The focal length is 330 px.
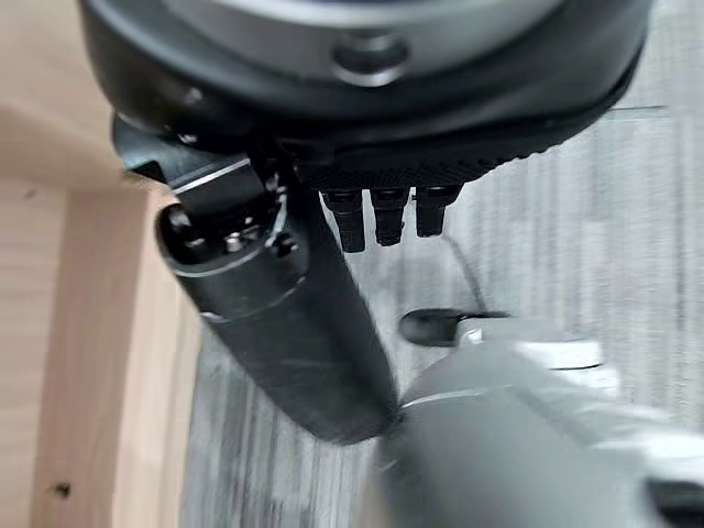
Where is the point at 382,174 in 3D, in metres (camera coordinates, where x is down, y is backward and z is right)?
(-0.021, -0.071, 0.007)

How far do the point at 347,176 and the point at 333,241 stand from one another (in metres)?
0.019

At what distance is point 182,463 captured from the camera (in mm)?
603

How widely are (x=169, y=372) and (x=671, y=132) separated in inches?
36.09

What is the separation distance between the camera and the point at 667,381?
1.626 ft

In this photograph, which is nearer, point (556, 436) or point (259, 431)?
point (556, 436)

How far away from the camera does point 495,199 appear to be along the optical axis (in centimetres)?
57.5

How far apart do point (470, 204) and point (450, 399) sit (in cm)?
48.1

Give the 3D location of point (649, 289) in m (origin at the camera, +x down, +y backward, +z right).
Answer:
(0.024, -0.511, 0.455)

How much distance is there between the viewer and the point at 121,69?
0.044 m

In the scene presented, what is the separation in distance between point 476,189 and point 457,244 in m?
0.102

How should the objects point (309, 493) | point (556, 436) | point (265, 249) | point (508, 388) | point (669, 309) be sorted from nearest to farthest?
point (265, 249) < point (556, 436) < point (508, 388) < point (669, 309) < point (309, 493)

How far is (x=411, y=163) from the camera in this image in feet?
0.220

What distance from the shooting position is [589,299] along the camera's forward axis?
0.530 metres

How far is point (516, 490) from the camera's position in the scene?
0.118m

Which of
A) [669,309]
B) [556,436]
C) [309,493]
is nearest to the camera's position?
[556,436]

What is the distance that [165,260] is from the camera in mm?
64

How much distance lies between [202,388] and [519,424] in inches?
26.27

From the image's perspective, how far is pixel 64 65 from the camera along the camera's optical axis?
0.292 m

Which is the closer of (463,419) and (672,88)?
(463,419)

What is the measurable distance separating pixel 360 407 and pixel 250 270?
77 millimetres

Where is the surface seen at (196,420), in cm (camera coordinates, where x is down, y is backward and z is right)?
(29.5, -67.5, -31.2)

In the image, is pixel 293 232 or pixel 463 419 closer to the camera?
pixel 293 232
